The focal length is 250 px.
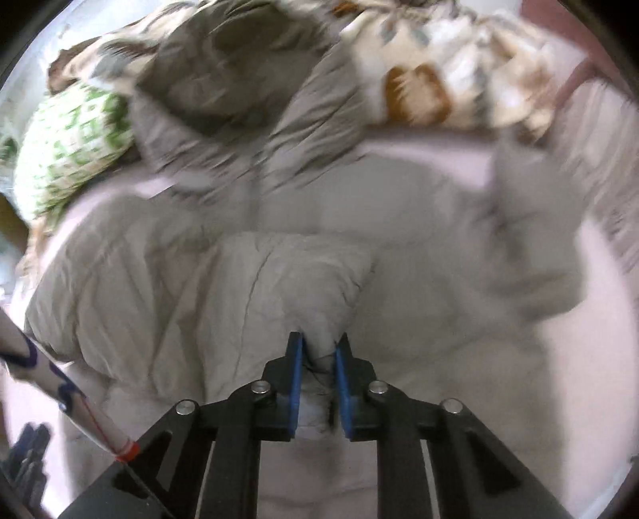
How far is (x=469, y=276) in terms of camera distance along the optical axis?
0.18 metres

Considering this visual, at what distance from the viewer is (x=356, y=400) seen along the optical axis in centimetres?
7.5

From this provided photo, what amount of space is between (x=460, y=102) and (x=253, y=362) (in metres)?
0.42

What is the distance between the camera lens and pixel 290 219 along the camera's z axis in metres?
0.22

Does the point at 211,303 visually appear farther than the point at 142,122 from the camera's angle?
No

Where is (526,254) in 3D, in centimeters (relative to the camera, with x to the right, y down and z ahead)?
(16.8, -1.7, 14.3)

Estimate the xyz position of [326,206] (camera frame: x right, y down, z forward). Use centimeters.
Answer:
(0.9, -6.4, 22.3)

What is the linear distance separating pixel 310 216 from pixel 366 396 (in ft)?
0.57

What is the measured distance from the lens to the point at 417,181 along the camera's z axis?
0.766ft

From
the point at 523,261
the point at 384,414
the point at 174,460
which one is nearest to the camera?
the point at 174,460

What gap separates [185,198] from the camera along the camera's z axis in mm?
241

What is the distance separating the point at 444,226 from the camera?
8.11 inches

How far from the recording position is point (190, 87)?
0.653ft

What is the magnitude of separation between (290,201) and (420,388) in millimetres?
195

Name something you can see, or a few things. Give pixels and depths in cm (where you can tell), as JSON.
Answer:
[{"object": "coat", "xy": [419, 239], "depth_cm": 20.2}, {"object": "folded sleeve", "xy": [295, 279]}]

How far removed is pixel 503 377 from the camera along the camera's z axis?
0.425ft

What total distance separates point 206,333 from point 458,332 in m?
0.18

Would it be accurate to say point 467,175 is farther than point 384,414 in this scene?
Yes
